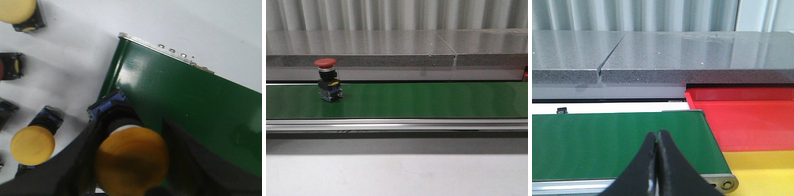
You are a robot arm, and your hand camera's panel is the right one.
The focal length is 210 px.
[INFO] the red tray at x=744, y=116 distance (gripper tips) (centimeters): 43.3
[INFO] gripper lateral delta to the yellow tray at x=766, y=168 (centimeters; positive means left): -17.3
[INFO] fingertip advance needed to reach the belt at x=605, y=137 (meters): 0.174
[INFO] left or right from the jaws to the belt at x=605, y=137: left
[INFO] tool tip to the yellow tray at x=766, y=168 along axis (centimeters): 18.5
